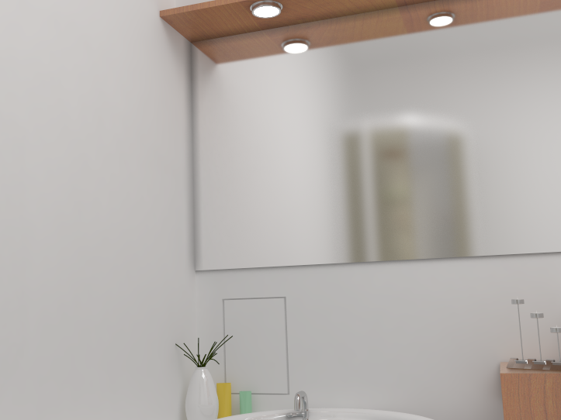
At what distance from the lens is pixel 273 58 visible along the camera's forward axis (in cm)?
254

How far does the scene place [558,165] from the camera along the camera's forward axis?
220 centimetres

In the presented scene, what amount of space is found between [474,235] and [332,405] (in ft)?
2.41

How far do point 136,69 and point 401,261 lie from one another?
3.54ft

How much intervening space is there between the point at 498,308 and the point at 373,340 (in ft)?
1.35

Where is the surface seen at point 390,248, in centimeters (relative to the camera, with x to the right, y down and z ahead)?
(37, 13, 232)

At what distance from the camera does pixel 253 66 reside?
2.56 metres

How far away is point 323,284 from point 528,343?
67 cm

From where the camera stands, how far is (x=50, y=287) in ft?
5.56

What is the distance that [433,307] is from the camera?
7.45 feet

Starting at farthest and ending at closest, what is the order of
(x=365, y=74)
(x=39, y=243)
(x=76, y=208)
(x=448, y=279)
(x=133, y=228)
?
(x=365, y=74)
(x=448, y=279)
(x=133, y=228)
(x=76, y=208)
(x=39, y=243)

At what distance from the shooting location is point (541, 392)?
1.81 metres

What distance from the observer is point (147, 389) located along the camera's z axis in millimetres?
2120

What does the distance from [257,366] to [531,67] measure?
4.47 feet

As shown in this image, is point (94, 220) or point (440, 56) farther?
point (440, 56)

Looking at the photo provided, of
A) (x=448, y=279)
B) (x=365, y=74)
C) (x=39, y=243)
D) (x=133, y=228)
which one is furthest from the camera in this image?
(x=365, y=74)

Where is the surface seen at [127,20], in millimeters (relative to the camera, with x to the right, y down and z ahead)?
(-489, -607, 2177)

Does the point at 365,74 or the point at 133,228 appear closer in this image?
the point at 133,228

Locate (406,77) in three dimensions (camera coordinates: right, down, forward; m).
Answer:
(0.43, -0.46, 2.38)

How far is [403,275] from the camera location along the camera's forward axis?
7.58 ft

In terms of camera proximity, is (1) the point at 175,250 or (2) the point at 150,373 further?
(1) the point at 175,250

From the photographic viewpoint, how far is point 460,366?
2224 millimetres

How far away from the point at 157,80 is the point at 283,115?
0.47 m
